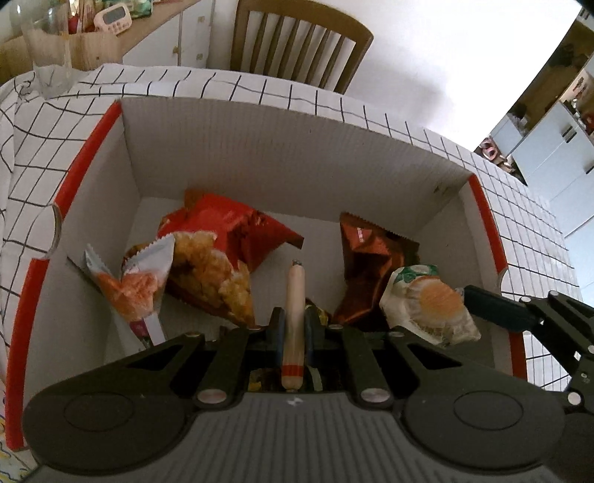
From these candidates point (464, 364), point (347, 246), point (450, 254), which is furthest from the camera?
point (450, 254)

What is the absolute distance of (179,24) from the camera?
44.6 centimetres

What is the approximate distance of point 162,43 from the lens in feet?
1.34

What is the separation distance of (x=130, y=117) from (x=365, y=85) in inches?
38.76

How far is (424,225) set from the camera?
244 mm

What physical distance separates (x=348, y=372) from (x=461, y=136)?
133.8cm

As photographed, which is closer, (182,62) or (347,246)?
(347,246)

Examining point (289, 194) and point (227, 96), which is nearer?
point (289, 194)

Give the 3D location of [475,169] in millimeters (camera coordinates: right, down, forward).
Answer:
(309, -134, 386)

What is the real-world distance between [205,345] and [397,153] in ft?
0.56

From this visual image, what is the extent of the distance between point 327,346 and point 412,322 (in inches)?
2.77

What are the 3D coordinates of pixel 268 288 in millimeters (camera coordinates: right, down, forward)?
(-19, 30, 204)

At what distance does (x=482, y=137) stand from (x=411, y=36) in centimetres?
61.4

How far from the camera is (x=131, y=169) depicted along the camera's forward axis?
17.6cm

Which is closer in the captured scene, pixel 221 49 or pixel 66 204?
pixel 66 204

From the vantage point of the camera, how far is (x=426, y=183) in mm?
199

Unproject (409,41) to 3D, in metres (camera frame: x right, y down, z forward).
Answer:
(0.397, -0.711, 0.696)

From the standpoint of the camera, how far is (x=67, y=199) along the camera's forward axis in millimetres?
99

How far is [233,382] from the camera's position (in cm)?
6.3

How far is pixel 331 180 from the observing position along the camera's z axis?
0.660 ft

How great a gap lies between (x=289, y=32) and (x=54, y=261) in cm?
93.4

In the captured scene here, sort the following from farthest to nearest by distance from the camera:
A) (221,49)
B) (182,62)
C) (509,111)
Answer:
(509,111) → (221,49) → (182,62)

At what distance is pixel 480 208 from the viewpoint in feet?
0.57
